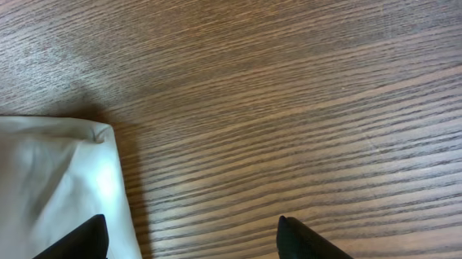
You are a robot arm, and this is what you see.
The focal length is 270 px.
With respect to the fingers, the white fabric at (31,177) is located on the left.
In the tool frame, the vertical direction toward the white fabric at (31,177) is down.
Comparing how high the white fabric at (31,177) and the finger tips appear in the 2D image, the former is higher.
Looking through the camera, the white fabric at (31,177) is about 19.6 centimetres away.
